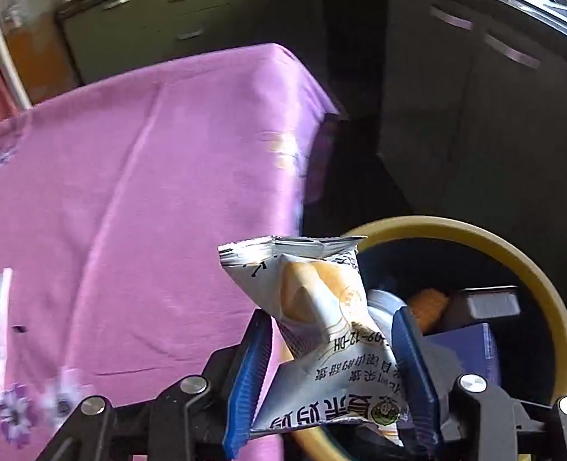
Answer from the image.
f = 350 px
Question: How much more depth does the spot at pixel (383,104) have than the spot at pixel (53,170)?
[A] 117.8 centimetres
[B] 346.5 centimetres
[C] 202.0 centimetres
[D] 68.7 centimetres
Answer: D

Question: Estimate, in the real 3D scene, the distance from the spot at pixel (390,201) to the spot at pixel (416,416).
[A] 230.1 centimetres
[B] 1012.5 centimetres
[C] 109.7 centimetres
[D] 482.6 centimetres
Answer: C

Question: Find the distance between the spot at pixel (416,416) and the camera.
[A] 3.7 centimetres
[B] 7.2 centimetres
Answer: B

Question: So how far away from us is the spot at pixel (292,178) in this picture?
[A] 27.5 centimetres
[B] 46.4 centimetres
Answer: A

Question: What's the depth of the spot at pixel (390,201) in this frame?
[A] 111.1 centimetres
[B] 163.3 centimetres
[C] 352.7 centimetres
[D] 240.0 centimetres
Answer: A

